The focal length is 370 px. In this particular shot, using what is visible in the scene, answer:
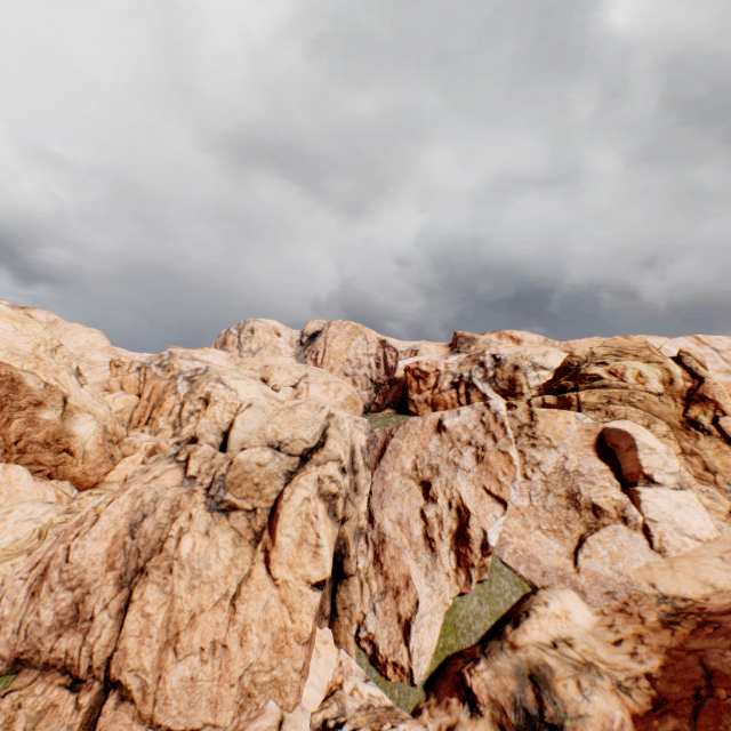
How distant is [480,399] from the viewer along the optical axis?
6384 cm

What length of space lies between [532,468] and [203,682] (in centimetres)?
1209

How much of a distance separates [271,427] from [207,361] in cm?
6527

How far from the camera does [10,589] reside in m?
12.0

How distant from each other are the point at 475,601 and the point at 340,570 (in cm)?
418

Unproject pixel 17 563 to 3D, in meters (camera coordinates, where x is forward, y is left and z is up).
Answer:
(15.78, 15.02, -8.56)

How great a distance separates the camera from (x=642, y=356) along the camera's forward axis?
16.7 meters

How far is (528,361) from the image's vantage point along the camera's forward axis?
6322cm

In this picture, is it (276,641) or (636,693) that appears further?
(276,641)

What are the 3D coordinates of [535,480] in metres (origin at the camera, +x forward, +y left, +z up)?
(13.51, -6.27, -4.24)

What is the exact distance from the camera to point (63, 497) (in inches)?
1251

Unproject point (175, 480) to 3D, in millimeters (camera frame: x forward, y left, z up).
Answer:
(13328, 6935, -4186)

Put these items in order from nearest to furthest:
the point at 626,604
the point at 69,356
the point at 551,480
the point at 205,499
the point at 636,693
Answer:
the point at 636,693
the point at 626,604
the point at 205,499
the point at 551,480
the point at 69,356

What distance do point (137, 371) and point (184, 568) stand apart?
7049 cm

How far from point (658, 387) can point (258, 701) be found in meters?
18.1

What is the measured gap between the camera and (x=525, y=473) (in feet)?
45.4

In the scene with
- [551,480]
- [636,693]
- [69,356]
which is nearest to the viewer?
[636,693]

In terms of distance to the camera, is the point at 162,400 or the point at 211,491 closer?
the point at 211,491

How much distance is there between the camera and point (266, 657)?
30.7 feet

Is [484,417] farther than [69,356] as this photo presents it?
No

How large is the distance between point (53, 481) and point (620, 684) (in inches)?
1670

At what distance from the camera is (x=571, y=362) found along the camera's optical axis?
17875 mm

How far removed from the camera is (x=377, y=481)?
13.6 metres
